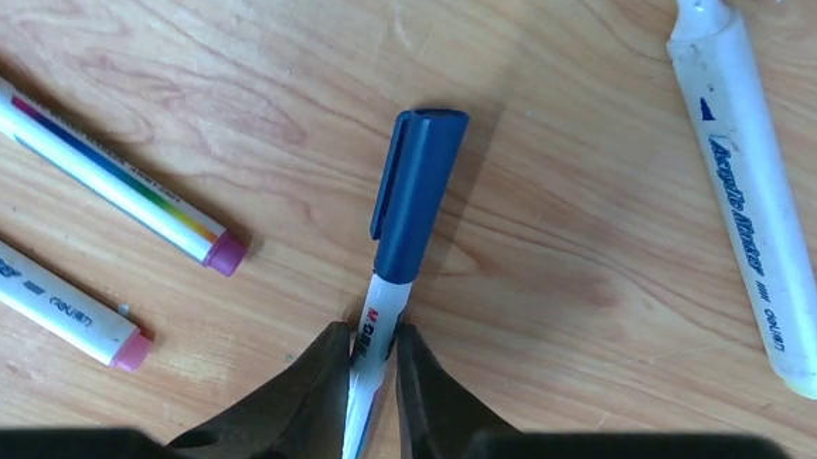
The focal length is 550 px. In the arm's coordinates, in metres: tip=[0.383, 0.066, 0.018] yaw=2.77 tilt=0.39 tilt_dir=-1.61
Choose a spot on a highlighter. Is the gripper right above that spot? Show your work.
Highlighter: at (755, 211)
Going straight down, the gripper lands at: (372, 337)
Error right in the image ≈ 0.080 m
Error up in the image ≈ 0.045 m
Image right, in the arm's axes = (cos(yaw), sin(yaw)) = (cos(2.77), sin(2.77)) = (-0.932, 0.363)
Image up, in the arm's axes = (-sin(yaw), cos(yaw)) = (-0.363, -0.932)
Move = error right * image right + error up * image up = 0.080 * (-0.932, 0.363) + 0.045 * (-0.363, -0.932) = (-0.091, -0.013) m
Target = tip + move = (0.383, 0.066) + (-0.091, -0.013) = (0.292, 0.053) m
Length of the move = sqrt((-0.091)^2 + (-0.013)^2) = 0.092 m
Lined up (within 0.02 m)? 0.092 >= 0.02, so no
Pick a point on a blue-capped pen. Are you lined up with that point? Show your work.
Blue-capped pen: at (380, 305)
Going straight down, the gripper lands at: (372, 337)
Error right in the image ≈ 0.003 m
Error up in the image ≈ 0.015 m
Image right, in the arm's axes = (cos(yaw), sin(yaw)) = (cos(2.77), sin(2.77)) = (-0.932, 0.363)
Image up, in the arm's axes = (-sin(yaw), cos(yaw)) = (-0.363, -0.932)
Move = error right * image right + error up * image up = 0.003 * (-0.932, 0.363) + 0.015 * (-0.363, -0.932) = (-0.008, -0.013) m
Target = tip + move = (0.383, 0.066) + (-0.008, -0.013) = (0.375, 0.053) m
Length of the move = sqrt((-0.008)^2 + (-0.013)^2) = 0.015 m
Lined up (within 0.02 m)? 0.015 < 0.02, so yes
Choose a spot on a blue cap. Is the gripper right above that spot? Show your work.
Blue cap: at (415, 191)
Going straight down, the gripper lands at: (372, 337)
Error right in the image ≈ 0.011 m
Error up in the image ≈ 0.046 m
Image right, in the arm's axes = (cos(yaw), sin(yaw)) = (cos(2.77), sin(2.77)) = (-0.932, 0.363)
Image up, in the arm's axes = (-sin(yaw), cos(yaw)) = (-0.363, -0.932)
Move = error right * image right + error up * image up = 0.011 * (-0.932, 0.363) + 0.046 * (-0.363, -0.932) = (-0.027, -0.039) m
Target = tip + move = (0.383, 0.066) + (-0.027, -0.039) = (0.356, 0.027) m
Length of the move = sqrt((-0.027)^2 + (-0.039)^2) = 0.047 m
Lined up (within 0.02 m)? 0.047 >= 0.02, so no
